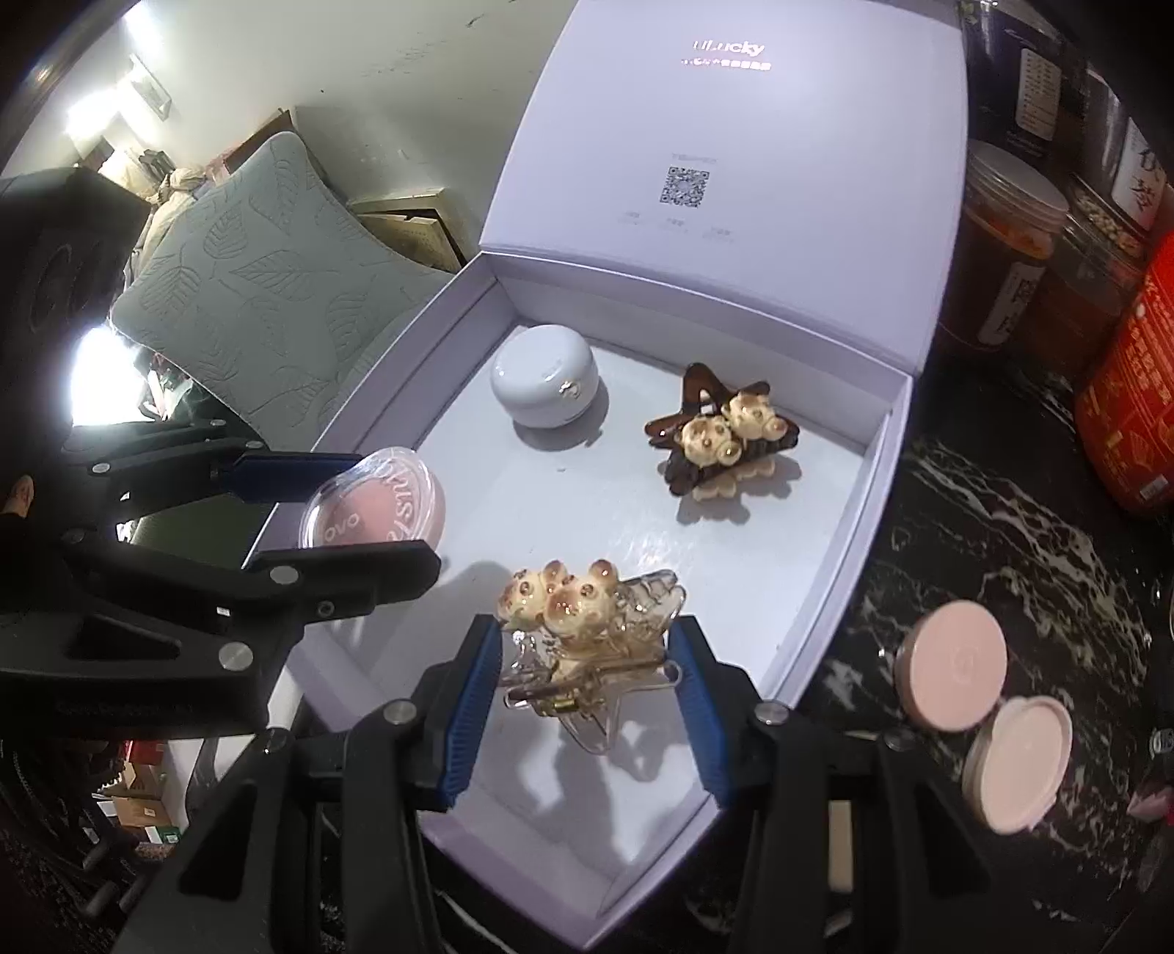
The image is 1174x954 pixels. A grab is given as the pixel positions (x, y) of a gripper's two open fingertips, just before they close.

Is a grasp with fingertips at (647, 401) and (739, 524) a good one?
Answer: Yes

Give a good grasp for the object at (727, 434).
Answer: [[640, 418], [808, 478]]

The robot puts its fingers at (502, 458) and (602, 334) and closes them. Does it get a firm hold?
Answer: No

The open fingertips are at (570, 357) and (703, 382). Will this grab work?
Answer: No

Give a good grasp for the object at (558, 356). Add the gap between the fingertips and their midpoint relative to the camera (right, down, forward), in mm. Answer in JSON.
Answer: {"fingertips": [[481, 390], [638, 396]], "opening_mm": 86, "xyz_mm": [-14, -59, 221]}

